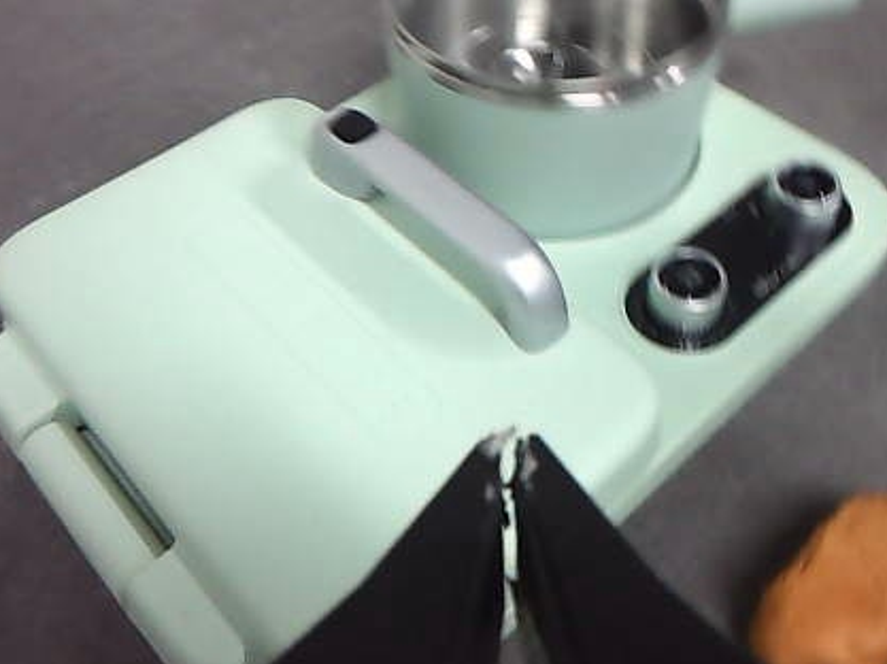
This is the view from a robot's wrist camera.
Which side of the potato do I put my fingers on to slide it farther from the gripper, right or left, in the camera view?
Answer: Left
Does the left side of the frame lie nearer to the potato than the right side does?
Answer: No
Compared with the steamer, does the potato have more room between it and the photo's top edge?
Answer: Yes
